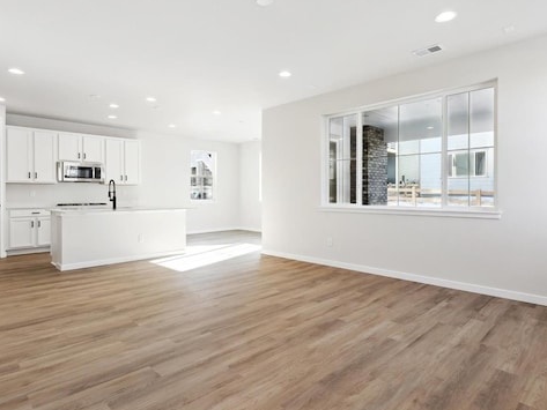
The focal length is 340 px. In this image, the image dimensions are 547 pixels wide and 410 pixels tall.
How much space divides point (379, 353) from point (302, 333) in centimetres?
63

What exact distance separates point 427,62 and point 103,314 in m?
4.45

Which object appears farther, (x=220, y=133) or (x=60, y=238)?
(x=220, y=133)

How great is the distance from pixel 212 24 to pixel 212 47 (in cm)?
49

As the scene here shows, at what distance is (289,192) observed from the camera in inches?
232

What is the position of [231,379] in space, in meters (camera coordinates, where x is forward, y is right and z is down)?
(2.08, -0.25, 1.06)

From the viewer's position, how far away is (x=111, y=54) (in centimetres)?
384

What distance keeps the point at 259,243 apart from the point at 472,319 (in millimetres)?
5113

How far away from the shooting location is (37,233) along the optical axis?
6.53 meters

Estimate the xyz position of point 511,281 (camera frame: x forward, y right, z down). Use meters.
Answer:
(3.58, 2.52, 0.81)

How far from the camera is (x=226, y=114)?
22.2 feet

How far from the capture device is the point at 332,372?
216cm

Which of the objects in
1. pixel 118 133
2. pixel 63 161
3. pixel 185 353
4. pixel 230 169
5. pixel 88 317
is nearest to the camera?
pixel 185 353

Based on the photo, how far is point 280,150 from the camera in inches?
237

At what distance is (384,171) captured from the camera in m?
4.83

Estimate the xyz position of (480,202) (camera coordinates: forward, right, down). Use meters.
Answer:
(3.89, 2.38, -0.03)

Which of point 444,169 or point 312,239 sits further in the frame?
point 312,239

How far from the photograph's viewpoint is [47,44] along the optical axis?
3.58 m

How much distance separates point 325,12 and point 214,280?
3.27 m

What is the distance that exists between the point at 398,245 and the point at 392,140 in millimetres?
1446

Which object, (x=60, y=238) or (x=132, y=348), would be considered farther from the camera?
(x=60, y=238)

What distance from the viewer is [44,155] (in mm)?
6579

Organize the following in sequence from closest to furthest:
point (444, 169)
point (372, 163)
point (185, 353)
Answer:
point (185, 353)
point (444, 169)
point (372, 163)
